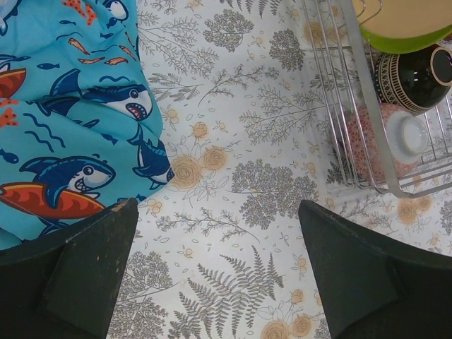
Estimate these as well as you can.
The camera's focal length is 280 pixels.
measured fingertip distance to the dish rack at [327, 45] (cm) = 36.7
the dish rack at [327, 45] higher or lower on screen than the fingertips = higher
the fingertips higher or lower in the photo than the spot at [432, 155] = lower
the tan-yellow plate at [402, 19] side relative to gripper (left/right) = right
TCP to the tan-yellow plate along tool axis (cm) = 28.5
